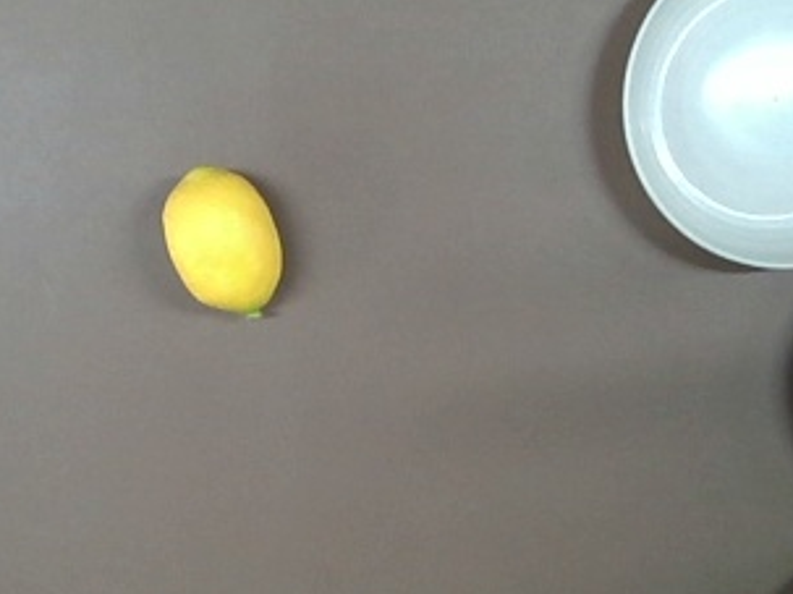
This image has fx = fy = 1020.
The physical width of the lemon comes out to 0.063m.
From the lens, the lemon is about 0.562m away.
